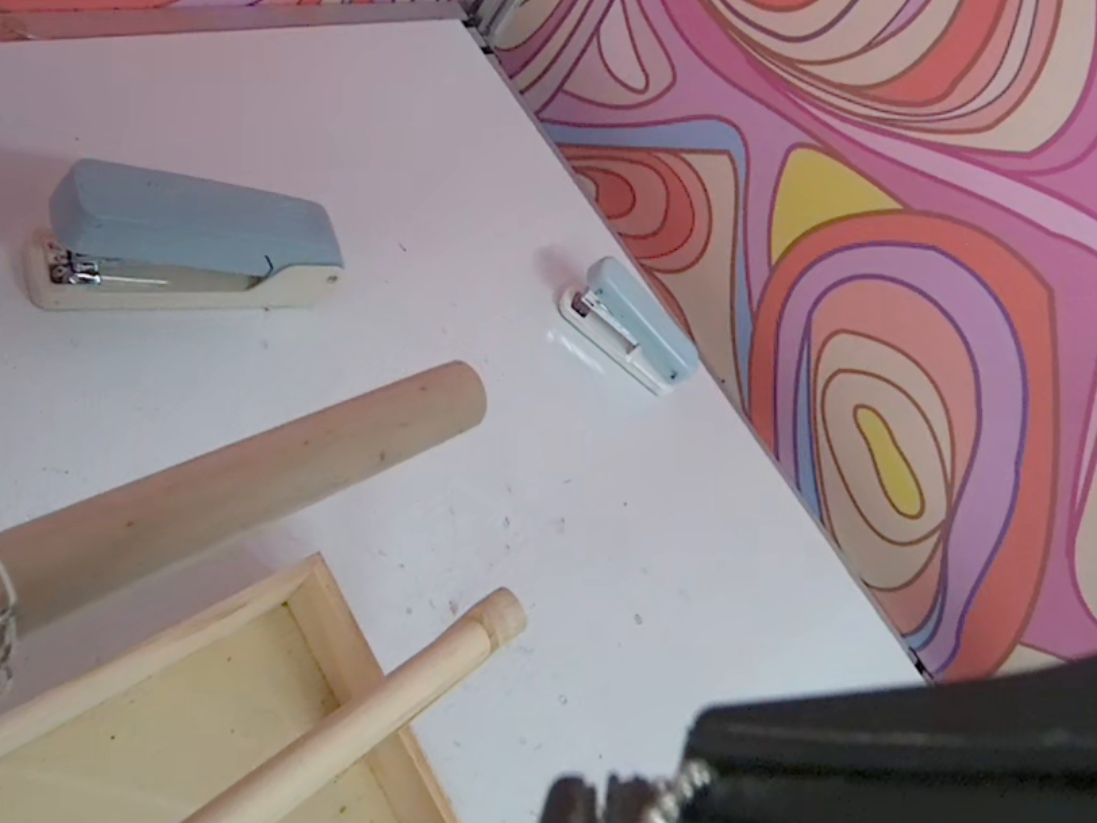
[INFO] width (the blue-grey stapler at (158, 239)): 67mm.
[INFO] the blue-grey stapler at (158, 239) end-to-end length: 140mm.
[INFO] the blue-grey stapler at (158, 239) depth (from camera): 433mm.
